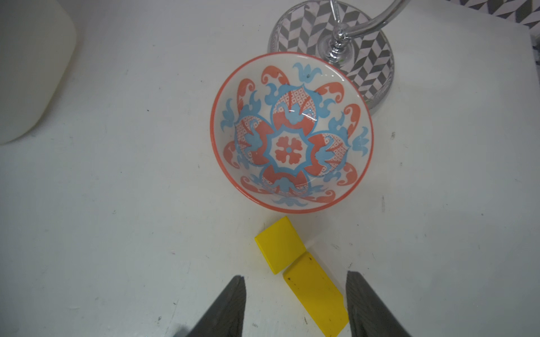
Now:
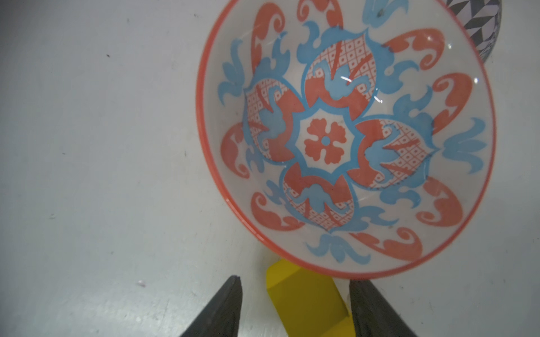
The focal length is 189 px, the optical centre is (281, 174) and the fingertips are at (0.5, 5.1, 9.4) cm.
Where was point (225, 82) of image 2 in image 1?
[223, 120]
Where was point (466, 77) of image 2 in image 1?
[356, 105]
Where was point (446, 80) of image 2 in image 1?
[348, 107]
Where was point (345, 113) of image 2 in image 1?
[300, 132]
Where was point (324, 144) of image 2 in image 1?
[288, 152]
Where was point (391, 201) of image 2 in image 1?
[328, 180]
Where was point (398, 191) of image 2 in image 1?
[332, 174]
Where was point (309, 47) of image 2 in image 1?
[272, 96]
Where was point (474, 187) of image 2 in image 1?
[363, 162]
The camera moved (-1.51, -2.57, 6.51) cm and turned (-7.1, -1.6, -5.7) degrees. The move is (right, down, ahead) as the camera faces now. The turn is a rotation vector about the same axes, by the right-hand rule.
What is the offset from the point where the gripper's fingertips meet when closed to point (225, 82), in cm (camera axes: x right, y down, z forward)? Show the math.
Same point in image 1: (223, 120)
Lens distortion: small
With the camera's turn undone = (223, 120) rotated by (7.1, 1.6, 5.7) degrees = (233, 89)
Shift in x = 233 - 225 = 8 px, too small to triangulate
Depth by eye ≈ 7.8 cm
Right of the camera ≈ -2.3 cm
Down from the camera ≈ -3.6 cm
Offset = (right, down, depth) - fingertips = (-2.3, -3.6, 7.8) - (0.5, 5.1, 9.4) = (-2.8, -8.7, -1.6) cm
Would the fingertips close on that exact spot? no
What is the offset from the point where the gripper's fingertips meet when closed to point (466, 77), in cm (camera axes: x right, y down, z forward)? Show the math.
Same point in image 1: (356, 105)
Lens distortion: small
With the camera's turn undone = (356, 105) rotated by (7.1, 1.6, 5.7) degrees = (375, 85)
Shift in x = 375 - 466 = -91 px
Pixels from centre = 375 - 281 = 94 px
Depth = (focal length · move right - pixels from centre · move ahead) / shift = (189 · (-1.51) - 94 · 6.51) / (-91) = (-285.39 - 611.94) / (-91) = -897.33 / (-91) = 9.9 cm
Right of the camera ≈ 9.6 cm
Down from the camera ≈ -4.8 cm
Offset = (right, down, depth) - fingertips = (9.6, -4.8, 9.9) - (0.5, 5.1, 9.4) = (9.1, -9.9, 0.5) cm
Would the fingertips close on that exact spot? no
